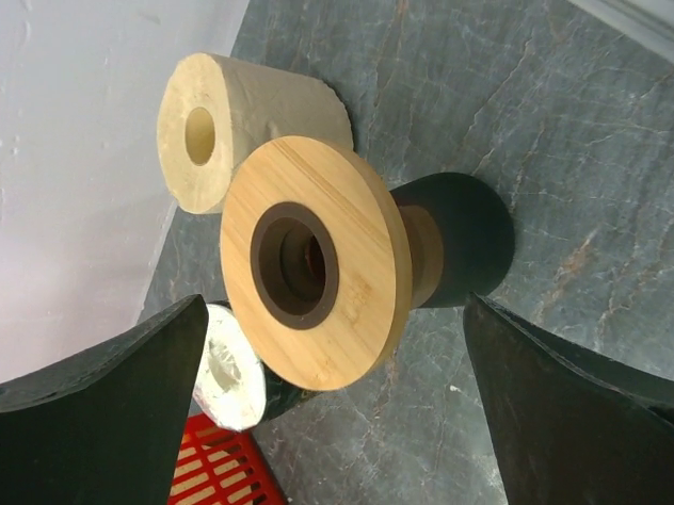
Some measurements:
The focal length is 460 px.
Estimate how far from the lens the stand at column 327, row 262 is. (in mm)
200 mm, roughly.

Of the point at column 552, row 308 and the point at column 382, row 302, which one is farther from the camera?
the point at column 552, row 308

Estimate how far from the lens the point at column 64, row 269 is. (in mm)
About 561 mm from the camera.

